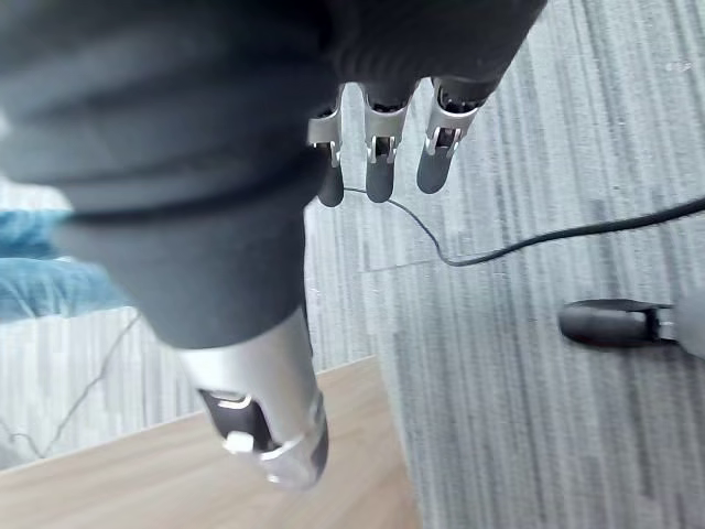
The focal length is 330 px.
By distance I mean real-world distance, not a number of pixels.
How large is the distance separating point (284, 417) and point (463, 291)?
555 millimetres

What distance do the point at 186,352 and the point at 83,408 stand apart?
70.71 inches

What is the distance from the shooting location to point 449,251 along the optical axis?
627 millimetres

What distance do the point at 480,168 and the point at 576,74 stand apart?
19.6cm

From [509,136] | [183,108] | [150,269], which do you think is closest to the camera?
[183,108]

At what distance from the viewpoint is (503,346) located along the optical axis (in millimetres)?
568

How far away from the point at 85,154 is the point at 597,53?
28.74 inches

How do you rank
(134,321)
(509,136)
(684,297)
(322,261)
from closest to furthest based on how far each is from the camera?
(684,297)
(509,136)
(322,261)
(134,321)

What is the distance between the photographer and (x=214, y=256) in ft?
0.229

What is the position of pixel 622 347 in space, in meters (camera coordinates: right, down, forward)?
(0.397, 0.100, 0.473)

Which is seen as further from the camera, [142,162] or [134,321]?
[134,321]

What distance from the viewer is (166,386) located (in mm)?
1105

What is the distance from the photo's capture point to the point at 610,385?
490mm

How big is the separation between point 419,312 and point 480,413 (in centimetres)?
20.3

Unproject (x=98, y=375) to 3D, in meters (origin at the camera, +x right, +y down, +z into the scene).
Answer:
(-0.997, 0.402, 1.372)

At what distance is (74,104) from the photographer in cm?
5.2

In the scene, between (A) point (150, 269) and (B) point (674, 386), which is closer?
(A) point (150, 269)

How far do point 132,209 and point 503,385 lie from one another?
0.621 meters

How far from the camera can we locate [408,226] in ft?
2.212

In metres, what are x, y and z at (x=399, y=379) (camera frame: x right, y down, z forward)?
(0.112, 0.203, 0.662)

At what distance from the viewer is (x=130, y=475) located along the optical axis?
10.73 inches

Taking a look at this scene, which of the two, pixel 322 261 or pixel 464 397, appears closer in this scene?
pixel 464 397

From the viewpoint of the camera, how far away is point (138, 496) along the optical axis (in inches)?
10.72
